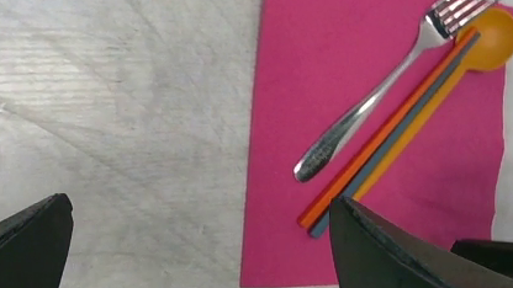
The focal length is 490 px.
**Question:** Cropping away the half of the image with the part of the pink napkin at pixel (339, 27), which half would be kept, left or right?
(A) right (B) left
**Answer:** B

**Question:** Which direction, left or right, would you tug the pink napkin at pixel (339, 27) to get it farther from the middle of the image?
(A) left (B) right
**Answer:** B

